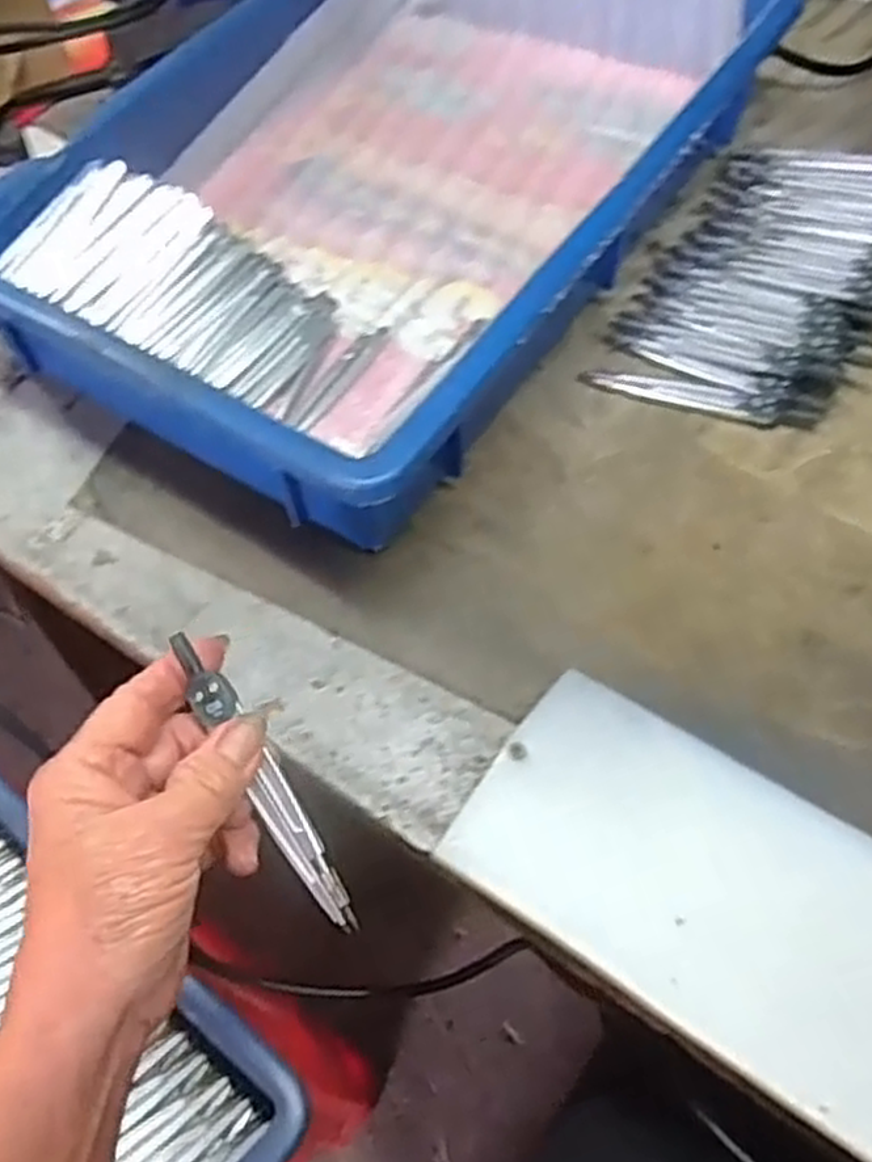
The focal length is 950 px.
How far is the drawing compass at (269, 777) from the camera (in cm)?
32.3
